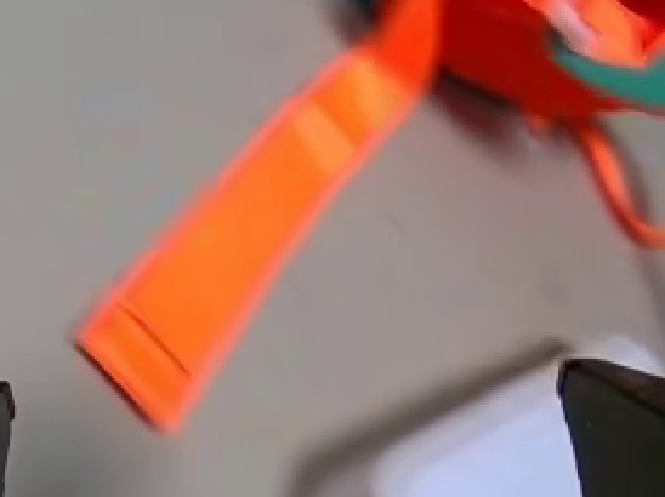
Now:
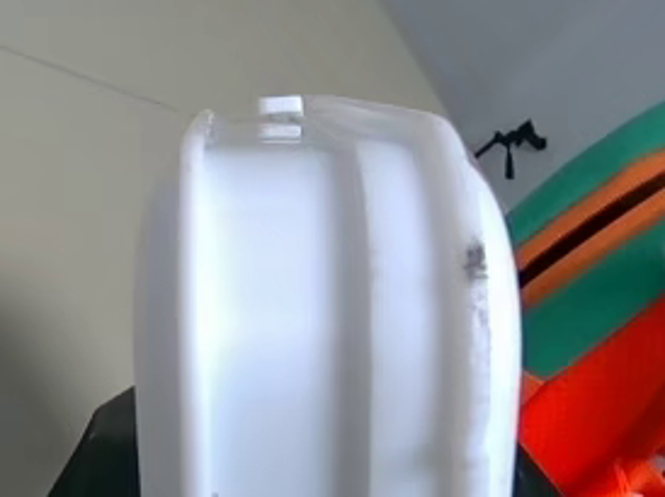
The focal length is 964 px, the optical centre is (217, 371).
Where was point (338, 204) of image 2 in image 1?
out of view
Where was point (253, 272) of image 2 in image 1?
out of view
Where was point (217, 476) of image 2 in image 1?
moved
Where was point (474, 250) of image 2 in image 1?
moved
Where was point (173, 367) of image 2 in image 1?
moved
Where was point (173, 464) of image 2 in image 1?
moved
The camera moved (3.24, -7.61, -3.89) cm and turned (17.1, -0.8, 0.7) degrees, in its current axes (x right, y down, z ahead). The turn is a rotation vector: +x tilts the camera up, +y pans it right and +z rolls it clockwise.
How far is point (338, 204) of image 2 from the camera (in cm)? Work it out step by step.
Same point in image 1: out of view, so can't triangulate
Depth ≈ 7.0 cm
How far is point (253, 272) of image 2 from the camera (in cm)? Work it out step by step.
Same point in image 1: out of view, so can't triangulate
Depth ≈ 6.8 cm
